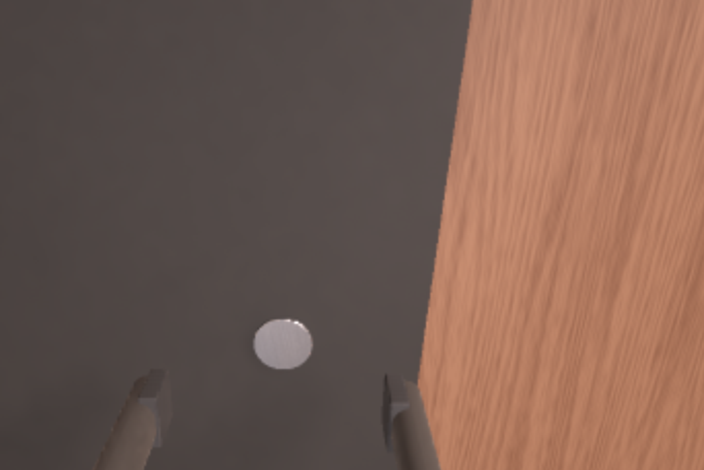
Operator: To aim at the surface at x=223, y=431, where should the TCP go, across and up or down?
Robot: left: 2.4 cm / down: 4.5 cm
Operator: Determine if the end effector, advanced 2 cm along its pointing direction, would still be short of the coin.
Robot: yes
